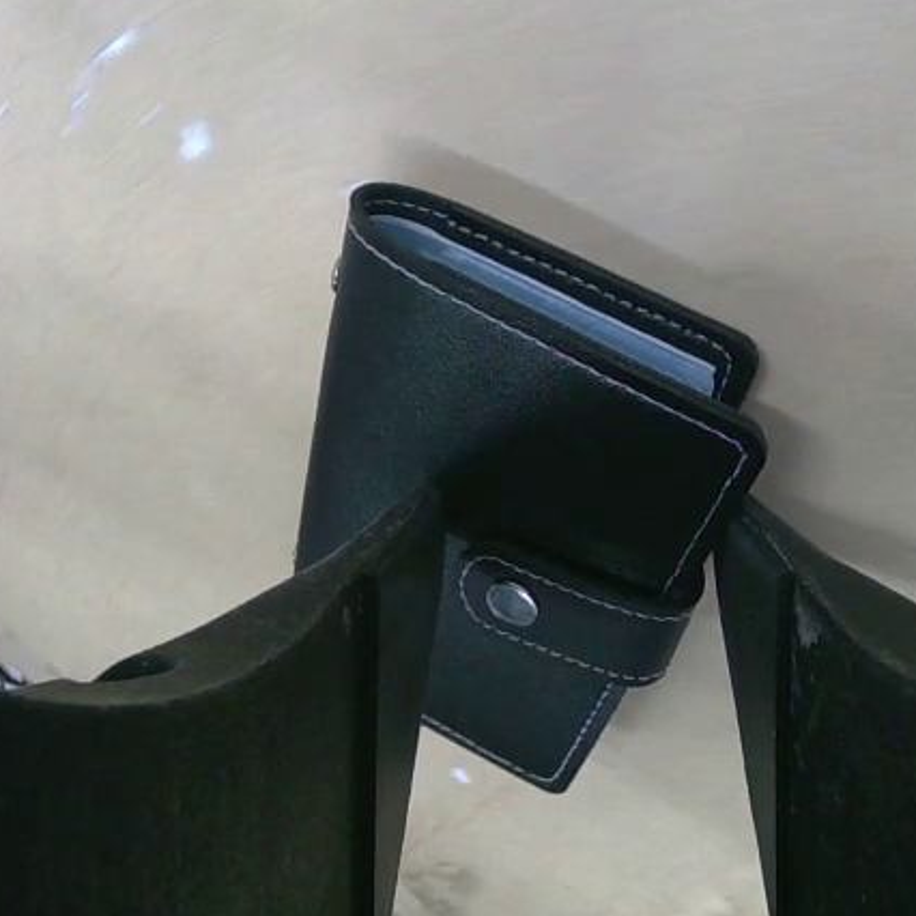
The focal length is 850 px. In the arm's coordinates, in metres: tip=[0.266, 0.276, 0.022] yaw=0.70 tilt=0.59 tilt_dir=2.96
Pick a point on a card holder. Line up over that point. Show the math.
Card holder: pixel (506, 373)
Going straight down, the gripper lands at: (577, 505)
Offset right in the picture ≈ -0.009 m
Offset up in the picture ≈ 0.027 m
Picture right, in the arm's axes = (cos(yaw), sin(yaw)) = (cos(0.70), sin(0.70)) = (0.765, 0.644)
Picture up, in the arm's axes = (-sin(yaw), cos(yaw)) = (-0.644, 0.765)
Move = offset right × picture right + offset up × picture up = -0.009 × (0.765, 0.644) + 0.027 × (-0.644, 0.765) = (-0.024, 0.015) m
Target = tip + move = (0.266, 0.276) + (-0.024, 0.015) = (0.242, 0.291) m
Distance to move = √((-0.024)² + 0.015²) = 0.028 m
Lined up before the move (within 0.02 m)? 0.028 ≥ 0.02, so no
